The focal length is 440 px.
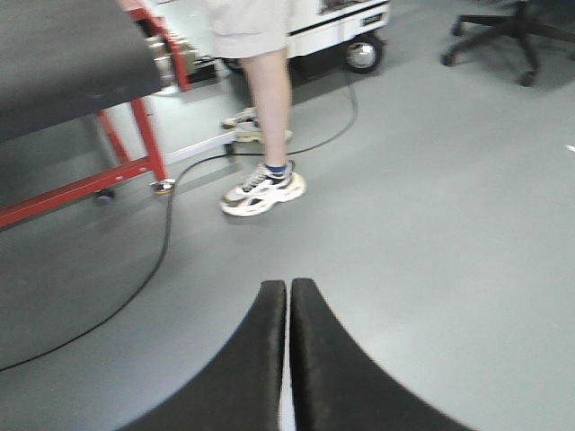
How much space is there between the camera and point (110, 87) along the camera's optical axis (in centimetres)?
72.6

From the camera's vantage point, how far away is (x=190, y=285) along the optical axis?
1.332 metres

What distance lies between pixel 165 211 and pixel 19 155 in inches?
30.57

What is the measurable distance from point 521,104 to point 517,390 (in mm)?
1280

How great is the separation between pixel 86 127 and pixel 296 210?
1.088 m

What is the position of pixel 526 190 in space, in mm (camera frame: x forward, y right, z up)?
(1524, 815, 33)

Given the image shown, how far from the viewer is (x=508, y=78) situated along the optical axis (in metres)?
2.057

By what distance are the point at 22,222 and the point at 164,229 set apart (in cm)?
51.6

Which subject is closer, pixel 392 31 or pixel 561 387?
pixel 561 387

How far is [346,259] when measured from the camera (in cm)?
135.9

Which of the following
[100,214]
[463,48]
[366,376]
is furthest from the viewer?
[463,48]

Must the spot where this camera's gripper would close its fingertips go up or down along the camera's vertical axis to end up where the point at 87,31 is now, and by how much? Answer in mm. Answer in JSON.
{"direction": "up", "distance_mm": 318}

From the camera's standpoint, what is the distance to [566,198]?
4.876 feet

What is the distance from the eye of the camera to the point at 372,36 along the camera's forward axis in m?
2.061

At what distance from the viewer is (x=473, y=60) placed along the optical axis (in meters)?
2.191

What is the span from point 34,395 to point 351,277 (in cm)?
88.2

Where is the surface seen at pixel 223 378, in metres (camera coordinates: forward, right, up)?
(0.072, -0.010, -0.029)

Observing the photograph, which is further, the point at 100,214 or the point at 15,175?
the point at 15,175

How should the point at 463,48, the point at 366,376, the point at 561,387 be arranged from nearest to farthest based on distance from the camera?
the point at 366,376
the point at 561,387
the point at 463,48

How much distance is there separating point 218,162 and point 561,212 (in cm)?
121.0

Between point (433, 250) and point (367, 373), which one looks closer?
point (367, 373)

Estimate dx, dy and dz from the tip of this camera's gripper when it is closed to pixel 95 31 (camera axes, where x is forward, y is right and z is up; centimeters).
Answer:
(64.3, -32.6, 31.8)

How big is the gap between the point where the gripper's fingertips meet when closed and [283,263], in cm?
125.7

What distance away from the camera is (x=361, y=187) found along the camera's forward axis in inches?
62.59

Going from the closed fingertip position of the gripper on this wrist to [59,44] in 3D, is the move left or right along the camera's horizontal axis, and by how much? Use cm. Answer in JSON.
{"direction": "left", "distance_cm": 37.3}

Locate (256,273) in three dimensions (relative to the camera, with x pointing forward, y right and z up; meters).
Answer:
(1.349, -0.093, -0.222)

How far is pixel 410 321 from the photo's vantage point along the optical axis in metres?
1.198
